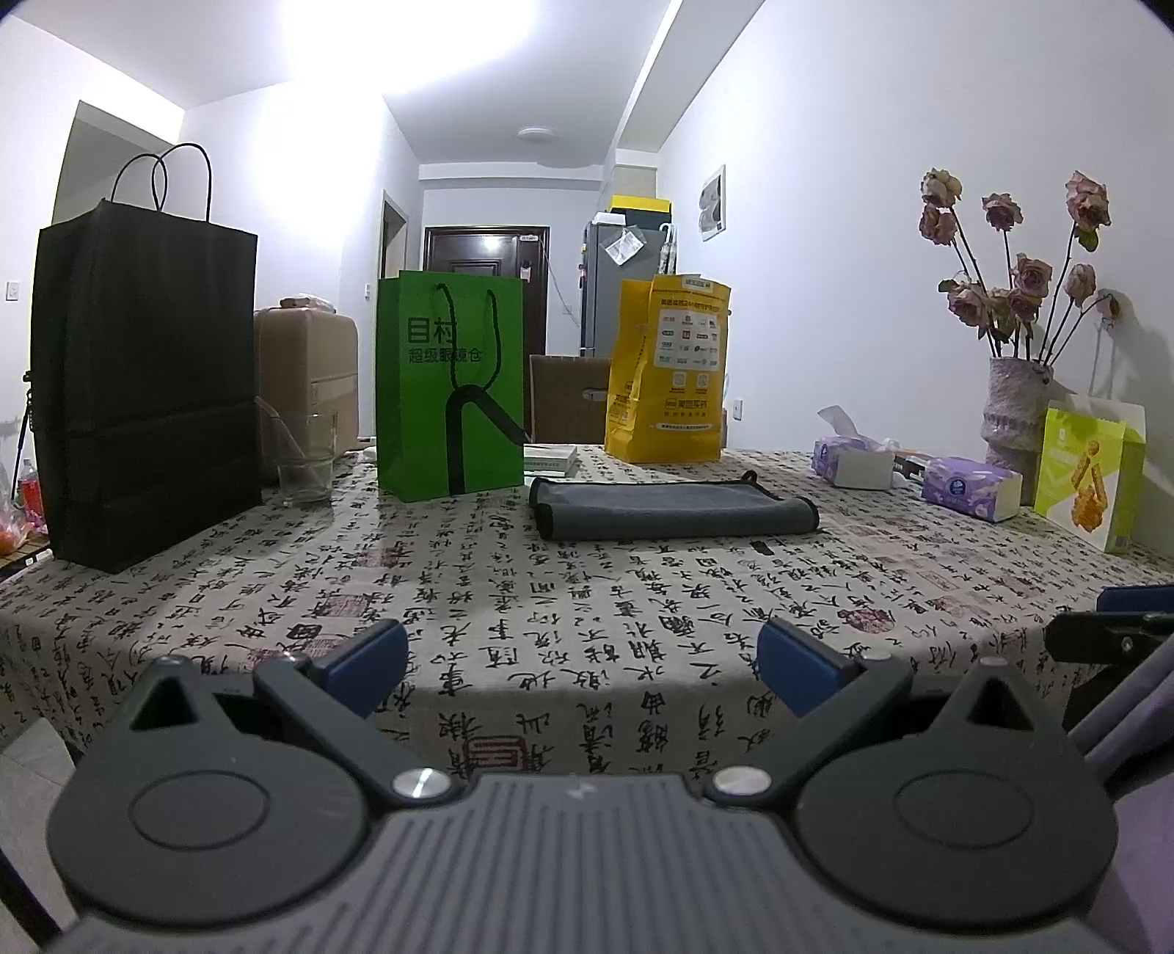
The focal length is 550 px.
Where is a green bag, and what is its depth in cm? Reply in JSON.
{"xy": [450, 432], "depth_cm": 63.9}
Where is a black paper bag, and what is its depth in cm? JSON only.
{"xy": [144, 415], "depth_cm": 37.5}
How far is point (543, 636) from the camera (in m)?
0.333
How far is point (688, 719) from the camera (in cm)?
28.5
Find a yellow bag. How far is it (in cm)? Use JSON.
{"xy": [674, 319], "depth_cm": 82.3}
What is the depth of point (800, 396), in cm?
174.3
